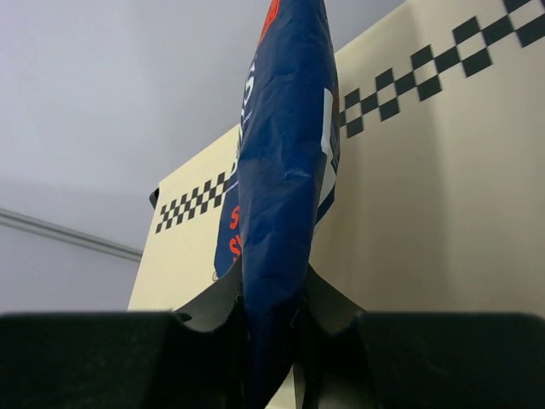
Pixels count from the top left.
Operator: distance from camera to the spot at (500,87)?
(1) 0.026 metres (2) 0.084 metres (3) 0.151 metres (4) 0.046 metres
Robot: 3
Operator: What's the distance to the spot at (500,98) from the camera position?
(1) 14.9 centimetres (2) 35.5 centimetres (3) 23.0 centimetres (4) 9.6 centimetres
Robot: 1
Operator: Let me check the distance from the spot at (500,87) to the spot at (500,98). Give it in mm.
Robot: 6 millimetres.
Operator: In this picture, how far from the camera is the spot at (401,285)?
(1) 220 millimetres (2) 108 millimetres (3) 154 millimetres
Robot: 3
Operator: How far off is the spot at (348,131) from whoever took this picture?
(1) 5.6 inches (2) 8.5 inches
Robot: 2
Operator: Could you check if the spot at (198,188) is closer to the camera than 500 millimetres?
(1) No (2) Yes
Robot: 2
